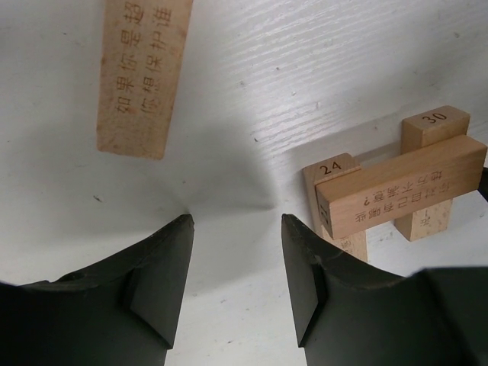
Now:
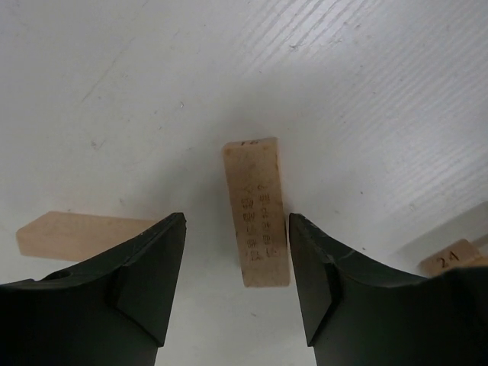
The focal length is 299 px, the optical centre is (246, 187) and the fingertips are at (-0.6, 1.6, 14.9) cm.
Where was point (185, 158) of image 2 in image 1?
out of view
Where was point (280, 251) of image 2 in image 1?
[164, 107]
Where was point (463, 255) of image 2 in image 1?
[346, 166]
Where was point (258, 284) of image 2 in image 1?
[117, 149]
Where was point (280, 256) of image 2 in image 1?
[161, 115]
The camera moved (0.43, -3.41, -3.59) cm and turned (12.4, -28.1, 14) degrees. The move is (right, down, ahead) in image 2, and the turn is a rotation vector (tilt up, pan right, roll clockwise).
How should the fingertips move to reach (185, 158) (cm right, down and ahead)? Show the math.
In image 1: out of view, so can't triangulate
Depth ≈ 15.0 cm
Right of the camera = (x - centre x) × depth / focal length = (185 - 246) × 15.0 / 299 = -3.1 cm
Down from the camera = (y - centre y) × depth / focal length = (158 - 187) × 15.0 / 299 = -1.5 cm
From the fingertips = (right, down, depth) - fingertips = (-3.1, -1.5, 15.0) - (-0.6, 1.6, 14.9) = (-2.5, -3.1, 0.1) cm
Would the fingertips close on that exact spot? no
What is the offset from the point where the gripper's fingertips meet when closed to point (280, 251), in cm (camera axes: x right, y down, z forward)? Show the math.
In image 1: (164, 107)
Lens distortion: small
With the camera's turn undone = (164, 107) rotated by (-12.4, 28.1, -14) degrees = (305, 178)
Disparity in y = 178 - 251 = -73 px
Pixels from centre = 178 - 187 = -9 px
Depth = (focal length × move down - pixels from centre × move ahead) / disparity = (299 × (-3.41) - (-9) × (-3.59)) / (-73) = (-1019.59 - 32.31) / (-73) = -1051.9 / (-73) = 14.4 cm
Right of the camera = (x - centre x) × depth / focal length = (280 - 246) × 14.4 / 299 = 1.6 cm
Down from the camera = (y - centre y) × depth / focal length = (251 - 187) × 14.4 / 299 = 3.1 cm
From the fingertips = (right, down, depth) - fingertips = (1.6, 3.1, 14.4) - (-0.6, 1.6, 14.9) = (2.2, 1.5, -0.5) cm
Would the fingertips close on that exact spot? maybe
